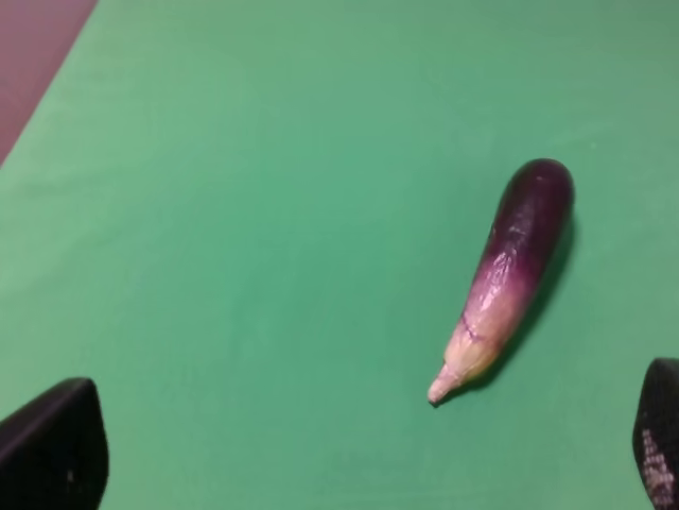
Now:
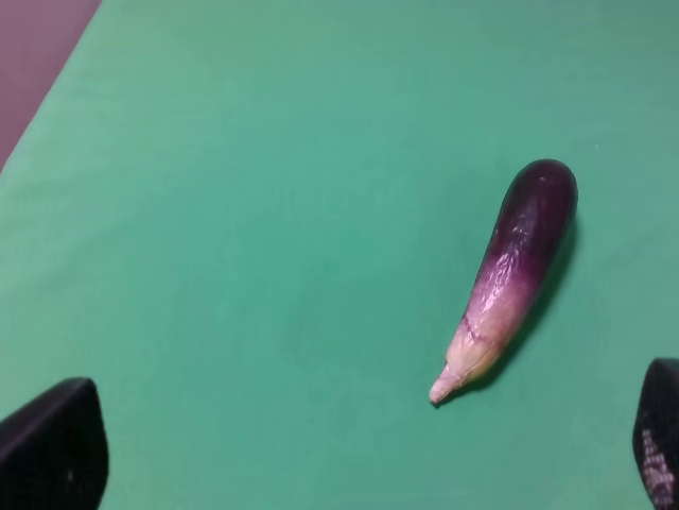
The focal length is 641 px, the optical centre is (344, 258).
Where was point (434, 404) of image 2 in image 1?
[433, 403]
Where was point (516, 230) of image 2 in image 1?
[513, 229]
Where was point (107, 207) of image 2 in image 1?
[105, 207]
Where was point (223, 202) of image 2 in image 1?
[221, 201]
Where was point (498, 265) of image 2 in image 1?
[495, 264]
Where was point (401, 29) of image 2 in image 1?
[399, 26]
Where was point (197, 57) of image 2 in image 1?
[195, 56]
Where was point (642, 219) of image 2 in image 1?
[639, 217]
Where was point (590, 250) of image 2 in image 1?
[587, 248]
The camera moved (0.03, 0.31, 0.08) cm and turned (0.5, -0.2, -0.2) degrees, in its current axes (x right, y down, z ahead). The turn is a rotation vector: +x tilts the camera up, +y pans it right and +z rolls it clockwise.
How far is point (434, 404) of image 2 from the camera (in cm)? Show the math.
In image 1: (433, 403)
Lens distortion: small
Corrected for the turn = (433, 403) rotated by (-0.5, 0.2, 0.2) degrees = (435, 409)
Shift in y = 409 − 404 = 5 px, too small to triangulate
Depth by eye ≈ 35.1 cm
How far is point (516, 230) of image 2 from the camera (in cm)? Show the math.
In image 1: (513, 229)
Lens distortion: small
Corrected for the turn = (513, 229) rotated by (-0.5, 0.2, 0.2) degrees = (515, 235)
Shift in y = 235 − 230 = 5 px, too small to triangulate
Depth by eye ≈ 36.7 cm
